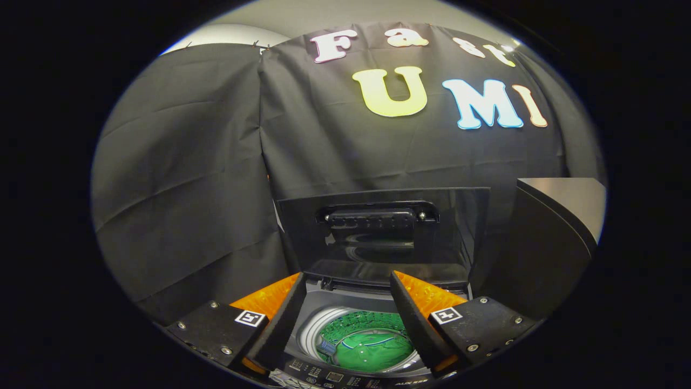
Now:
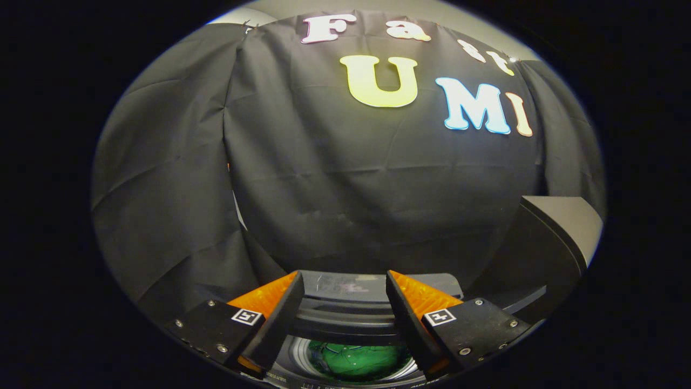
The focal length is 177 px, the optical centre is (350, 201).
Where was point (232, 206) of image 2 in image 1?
[272, 211]
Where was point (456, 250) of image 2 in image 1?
[484, 251]
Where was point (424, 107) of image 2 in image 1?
[436, 112]
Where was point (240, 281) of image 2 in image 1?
[273, 276]
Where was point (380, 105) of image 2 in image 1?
[395, 114]
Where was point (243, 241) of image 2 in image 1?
[280, 240]
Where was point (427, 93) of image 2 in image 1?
[436, 98]
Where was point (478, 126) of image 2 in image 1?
[491, 123]
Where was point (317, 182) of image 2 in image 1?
[346, 188]
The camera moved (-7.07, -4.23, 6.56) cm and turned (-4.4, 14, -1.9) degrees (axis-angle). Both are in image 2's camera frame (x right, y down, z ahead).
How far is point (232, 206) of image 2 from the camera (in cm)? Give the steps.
Same point in image 1: (272, 211)
Lens distortion: too large to triangulate
Estimated depth ≈ 55.0 cm
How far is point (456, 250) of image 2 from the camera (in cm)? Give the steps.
Same point in image 1: (484, 251)
Lens distortion: too large to triangulate
Estimated depth ≈ 75.8 cm
